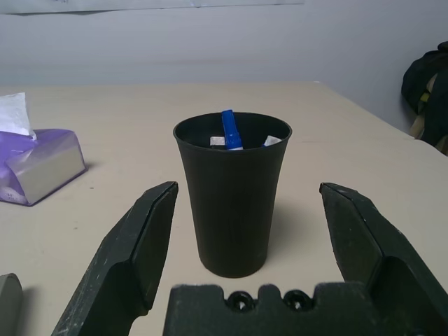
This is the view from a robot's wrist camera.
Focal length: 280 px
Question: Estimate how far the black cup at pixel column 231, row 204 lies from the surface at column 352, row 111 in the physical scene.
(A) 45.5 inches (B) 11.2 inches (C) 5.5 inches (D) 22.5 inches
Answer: D

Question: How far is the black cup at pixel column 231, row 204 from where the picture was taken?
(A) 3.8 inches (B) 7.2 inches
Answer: B

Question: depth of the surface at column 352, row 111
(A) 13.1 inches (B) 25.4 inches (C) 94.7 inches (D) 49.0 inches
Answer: B

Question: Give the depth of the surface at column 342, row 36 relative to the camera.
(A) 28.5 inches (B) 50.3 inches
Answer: B

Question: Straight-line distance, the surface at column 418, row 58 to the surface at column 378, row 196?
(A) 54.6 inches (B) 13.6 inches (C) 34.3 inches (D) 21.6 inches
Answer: A

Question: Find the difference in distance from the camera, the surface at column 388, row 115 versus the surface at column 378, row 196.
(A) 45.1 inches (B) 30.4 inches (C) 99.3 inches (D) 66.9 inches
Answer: A

